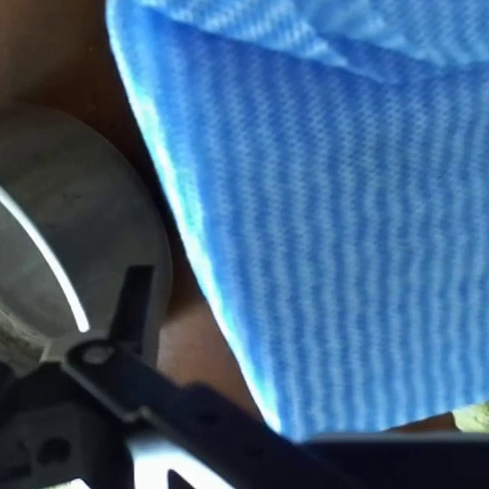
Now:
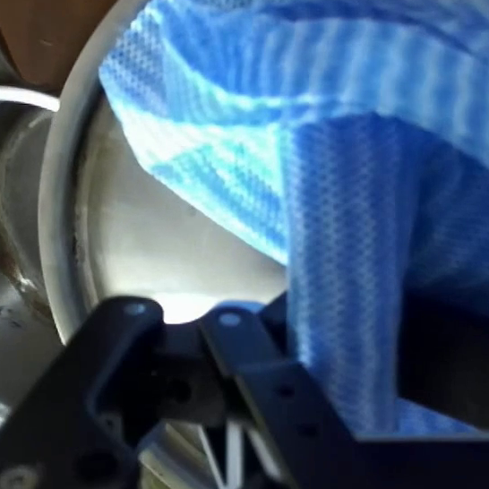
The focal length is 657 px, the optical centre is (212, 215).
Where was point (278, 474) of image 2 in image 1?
on the gripper
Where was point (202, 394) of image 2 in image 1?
on the gripper
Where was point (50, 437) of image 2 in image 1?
on the gripper
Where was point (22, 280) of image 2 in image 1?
out of view
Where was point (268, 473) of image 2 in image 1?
on the gripper
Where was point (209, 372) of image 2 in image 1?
on the gripper
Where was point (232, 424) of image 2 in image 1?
on the gripper
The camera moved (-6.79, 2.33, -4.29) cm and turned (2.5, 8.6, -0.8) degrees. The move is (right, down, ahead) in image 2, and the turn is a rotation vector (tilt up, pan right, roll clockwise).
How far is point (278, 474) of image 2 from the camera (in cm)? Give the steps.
In image 1: it moves with the camera, so can't triangulate
Depth by eye ≈ 8.4 cm
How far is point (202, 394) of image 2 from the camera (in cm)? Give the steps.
In image 1: it moves with the camera, so can't triangulate
Depth by eye ≈ 11.8 cm
